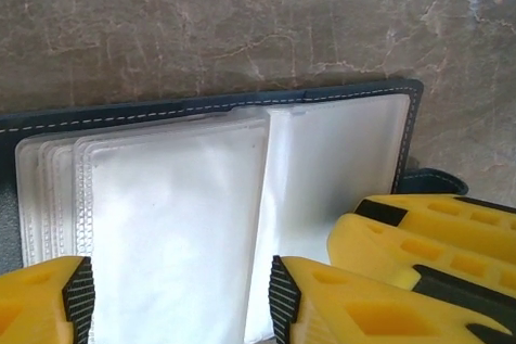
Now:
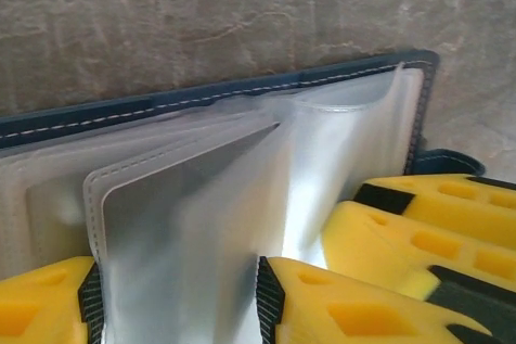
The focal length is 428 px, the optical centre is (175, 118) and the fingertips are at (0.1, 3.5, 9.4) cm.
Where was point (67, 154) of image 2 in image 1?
[118, 140]
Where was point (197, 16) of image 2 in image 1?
[216, 37]
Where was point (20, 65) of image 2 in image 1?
[78, 71]
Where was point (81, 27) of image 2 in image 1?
[126, 44]
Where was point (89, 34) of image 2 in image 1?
[132, 49]
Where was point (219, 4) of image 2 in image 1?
[233, 28]
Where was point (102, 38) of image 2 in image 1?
[141, 52]
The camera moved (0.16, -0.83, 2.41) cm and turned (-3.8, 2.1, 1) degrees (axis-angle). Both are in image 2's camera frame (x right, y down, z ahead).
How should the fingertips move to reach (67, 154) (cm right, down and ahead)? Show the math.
Match in image 1: (118, 140)
Lens distortion: small
Without the rotation = (118, 140) rotated by (3.8, -2.1, -1) degrees = (102, 113)
Parallax in y = 113 - 154 = -41 px
Pixels from centre = 113 - 118 = -5 px
Depth = (focal length * move down - pixels from centre * move ahead) / parallax = (428 * (-0.83) - (-5) * 2.41) / (-41) = (-355.24 - (-12.05)) / (-41) = -343.19 / (-41) = 8.4 cm
Right of the camera = (x - centre x) * depth / focal length = (67 - 175) * 8.4 / 428 = -2.1 cm
Down from the camera = (y - centre y) * depth / focal length = (154 - 118) * 8.4 / 428 = 0.7 cm
Offset = (right, down, depth) - fingertips = (-2.1, 0.7, 8.4) - (0.1, 3.5, 9.4) = (-2.2, -2.8, -1.0) cm
Between the fingers? no
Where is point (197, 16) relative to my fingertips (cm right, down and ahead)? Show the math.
Match in image 1: (216, 37)
Lens distortion: small
Without the rotation = (216, 37) rotated by (3.8, -2.1, -1) degrees = (199, 7)
Parallax in y = 7 - 16 = -9 px, too small to triangulate
Depth by eye ~ 9.8 cm
Right of the camera = (x - centre x) * depth / focal length = (197 - 175) * 9.8 / 428 = 0.5 cm
Down from the camera = (y - centre y) * depth / focal length = (16 - 118) * 9.8 / 428 = -2.3 cm
Offset = (right, down, depth) - fingertips = (0.5, -2.3, 9.8) - (0.1, 3.5, 9.4) = (0.4, -5.8, 0.4) cm
Between the fingers? no
